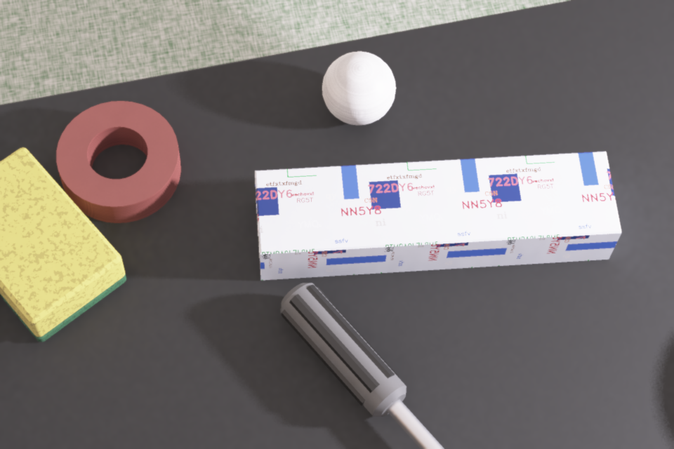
Camera distance of the screwdriver at pixel (351, 358) (mm)? Use a full sentence.

The camera is separated from the screwdriver at pixel (351, 358) by 687 mm.

Along the viewing direction, how far away is the ball at pixel (359, 88) (mm)? Use a full sentence.

The camera sees the ball at pixel (359, 88) at a depth of 742 mm.

Kindly provide the distance between the ball at pixel (359, 88) and the box at pixel (435, 215). Give it in mm. Use a full sentence.

The ball at pixel (359, 88) and the box at pixel (435, 215) are 83 mm apart.

